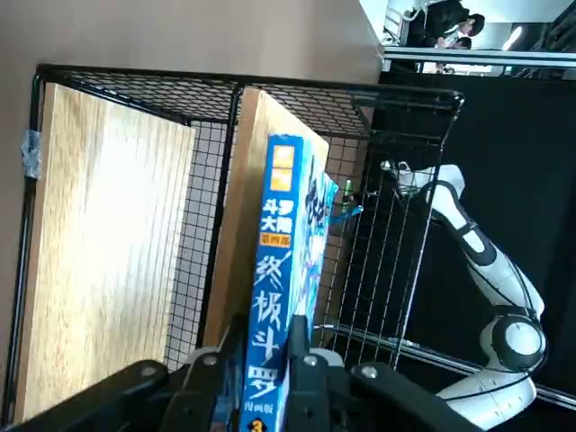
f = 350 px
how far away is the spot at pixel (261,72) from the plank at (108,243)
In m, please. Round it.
about 0.32 m
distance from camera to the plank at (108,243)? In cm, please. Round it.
about 28 cm
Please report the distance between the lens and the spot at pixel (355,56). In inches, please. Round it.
about 37 in
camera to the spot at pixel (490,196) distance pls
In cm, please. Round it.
about 120 cm
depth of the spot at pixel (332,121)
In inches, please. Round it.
about 10 in
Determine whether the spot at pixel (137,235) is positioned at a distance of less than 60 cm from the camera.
yes
